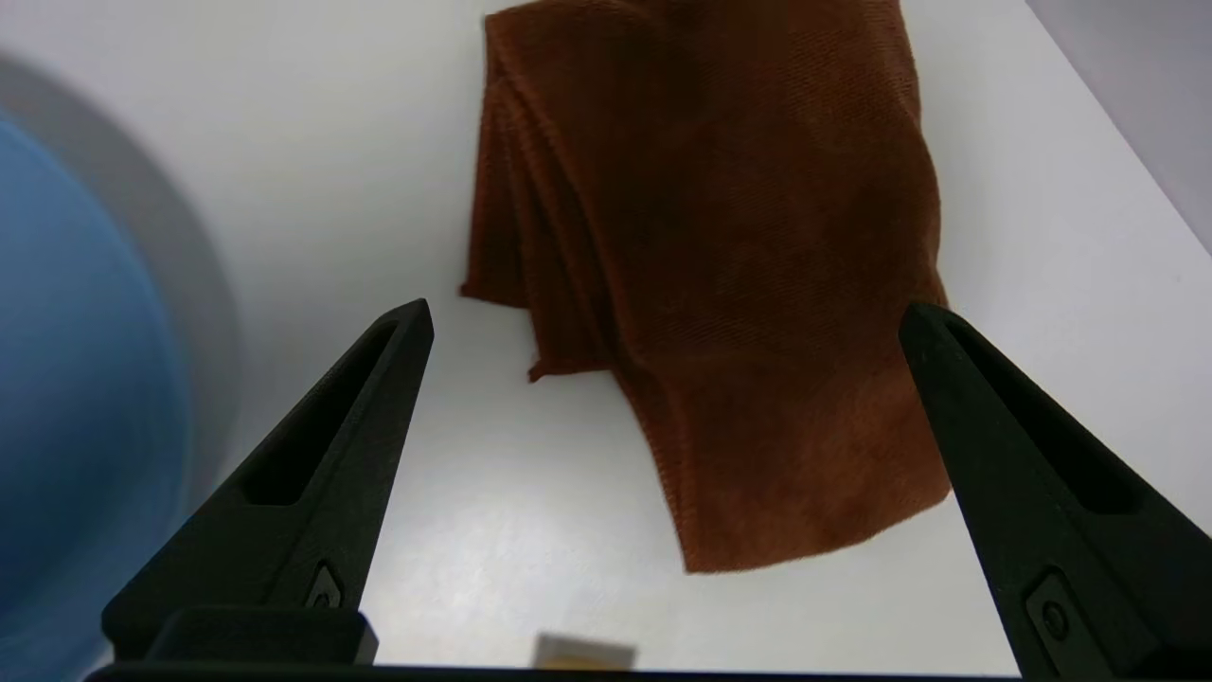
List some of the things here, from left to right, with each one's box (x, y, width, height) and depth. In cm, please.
- blue bowl: [0, 111, 194, 571], 18.2 cm
- brown cloth: [463, 0, 486, 571], 19.4 cm

